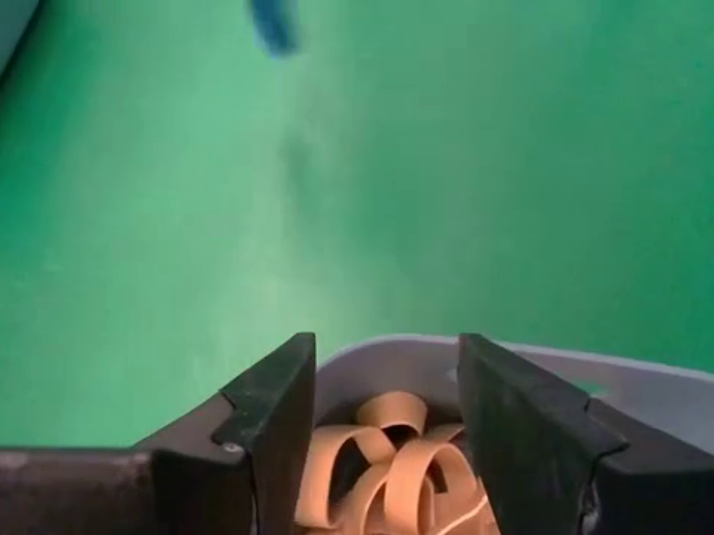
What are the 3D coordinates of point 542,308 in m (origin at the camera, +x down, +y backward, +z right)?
(0.025, -0.297, 0.111)

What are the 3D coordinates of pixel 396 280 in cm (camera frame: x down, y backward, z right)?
(0.8, -30.2, 2.4)

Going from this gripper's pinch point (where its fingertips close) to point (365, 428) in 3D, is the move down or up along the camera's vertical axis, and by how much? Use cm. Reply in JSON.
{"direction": "down", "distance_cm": 5.1}

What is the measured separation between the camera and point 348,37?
0.377 metres

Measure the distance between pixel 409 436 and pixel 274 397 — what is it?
171 millimetres

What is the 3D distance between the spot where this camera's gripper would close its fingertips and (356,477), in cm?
13.3

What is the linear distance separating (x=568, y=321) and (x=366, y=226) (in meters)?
0.136

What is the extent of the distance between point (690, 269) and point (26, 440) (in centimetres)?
40.9

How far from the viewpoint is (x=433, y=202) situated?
0.323 m

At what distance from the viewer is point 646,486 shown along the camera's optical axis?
48mm

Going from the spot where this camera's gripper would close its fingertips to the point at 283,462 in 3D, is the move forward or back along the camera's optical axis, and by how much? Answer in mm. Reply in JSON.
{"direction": "back", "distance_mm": 30}

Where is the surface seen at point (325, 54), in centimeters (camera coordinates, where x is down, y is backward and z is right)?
(-16.4, -37.0, -2.5)

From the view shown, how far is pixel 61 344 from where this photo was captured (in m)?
0.281

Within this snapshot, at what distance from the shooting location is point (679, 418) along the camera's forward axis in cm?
18.1

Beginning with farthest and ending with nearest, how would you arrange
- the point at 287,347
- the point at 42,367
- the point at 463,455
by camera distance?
the point at 42,367 > the point at 463,455 > the point at 287,347

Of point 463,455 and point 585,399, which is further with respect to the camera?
point 463,455

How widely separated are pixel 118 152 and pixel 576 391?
1.130 feet

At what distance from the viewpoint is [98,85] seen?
1.172ft

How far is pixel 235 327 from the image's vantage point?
28.8cm

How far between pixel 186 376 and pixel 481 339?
221 millimetres

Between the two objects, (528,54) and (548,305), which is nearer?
(548,305)

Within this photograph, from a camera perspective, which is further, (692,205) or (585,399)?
(692,205)

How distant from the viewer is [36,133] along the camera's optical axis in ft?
1.116

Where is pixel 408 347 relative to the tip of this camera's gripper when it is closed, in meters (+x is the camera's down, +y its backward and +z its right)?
(0.008, -0.062, 0.014)

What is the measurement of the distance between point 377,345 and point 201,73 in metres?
0.291

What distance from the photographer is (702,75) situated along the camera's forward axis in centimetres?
36.8

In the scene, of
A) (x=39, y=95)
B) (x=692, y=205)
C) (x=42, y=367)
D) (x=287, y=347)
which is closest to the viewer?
(x=287, y=347)
